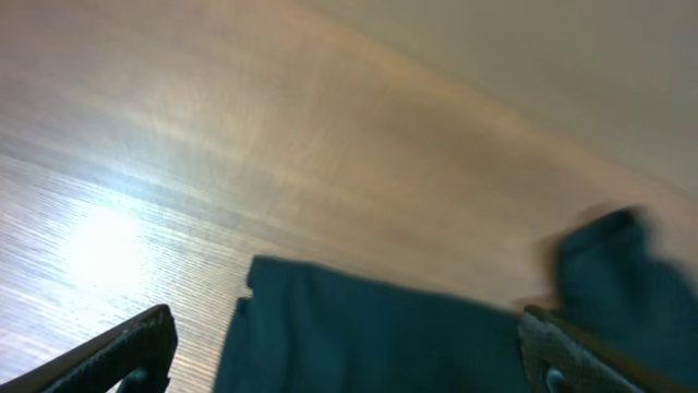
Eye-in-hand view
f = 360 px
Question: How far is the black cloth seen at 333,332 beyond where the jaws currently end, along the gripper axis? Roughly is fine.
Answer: 0.13 m ahead.

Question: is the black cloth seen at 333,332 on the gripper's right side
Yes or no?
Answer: no

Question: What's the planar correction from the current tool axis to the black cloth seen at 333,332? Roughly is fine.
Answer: Shift 0.01 m left and 0.14 m down.

